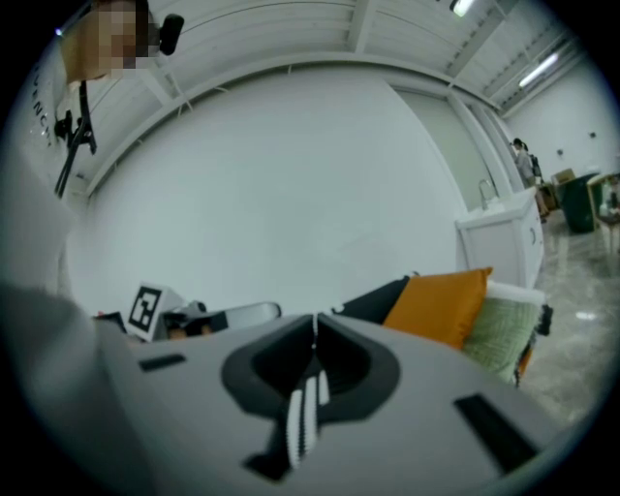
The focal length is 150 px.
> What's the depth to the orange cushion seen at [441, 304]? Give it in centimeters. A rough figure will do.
37
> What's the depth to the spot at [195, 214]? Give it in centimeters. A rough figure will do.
78
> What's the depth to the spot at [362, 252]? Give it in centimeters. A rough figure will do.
80
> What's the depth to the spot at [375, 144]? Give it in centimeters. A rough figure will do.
86
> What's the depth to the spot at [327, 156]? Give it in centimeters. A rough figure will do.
84
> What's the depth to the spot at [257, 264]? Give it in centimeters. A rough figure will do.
77
